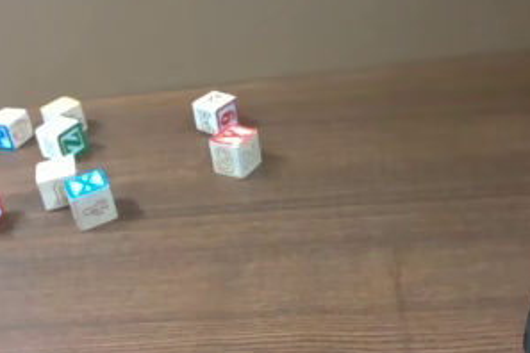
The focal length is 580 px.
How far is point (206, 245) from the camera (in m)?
0.40
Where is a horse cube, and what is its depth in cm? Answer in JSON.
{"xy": [236, 148], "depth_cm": 45.8}
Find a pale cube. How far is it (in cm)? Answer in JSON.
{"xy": [52, 170], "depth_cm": 46.1}
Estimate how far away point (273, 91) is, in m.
0.61
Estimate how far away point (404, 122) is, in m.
0.51
